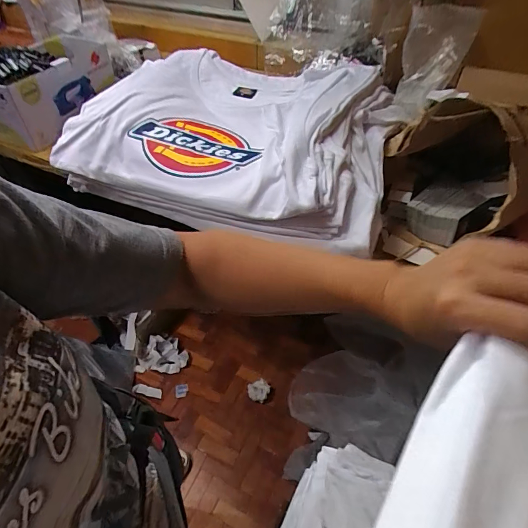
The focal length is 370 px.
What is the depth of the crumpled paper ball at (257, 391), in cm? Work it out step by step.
Edge pixels: (260, 378), (260, 403)
True size ~ 8.8 cm
Apparent size = 403 - 378 = 25 px
Depth = focal length * true size / apparent size = 370 * 8.8 / 25 = 130.2 cm
